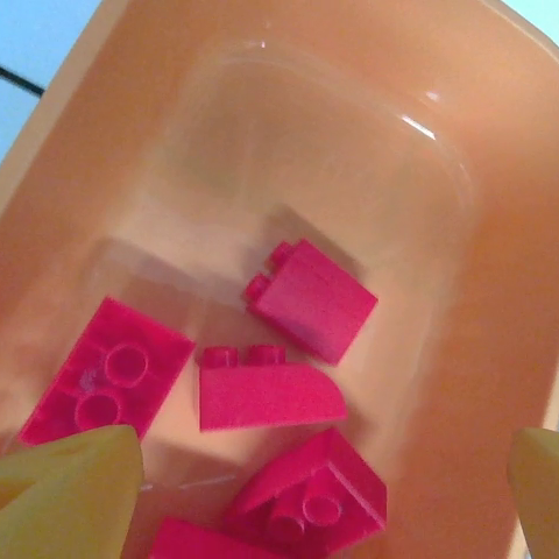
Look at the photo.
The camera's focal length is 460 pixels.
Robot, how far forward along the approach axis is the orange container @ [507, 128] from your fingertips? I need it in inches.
4.8 in
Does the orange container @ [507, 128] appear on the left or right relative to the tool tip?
right
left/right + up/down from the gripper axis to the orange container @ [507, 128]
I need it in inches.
right: 2.9 in, up: 1.8 in
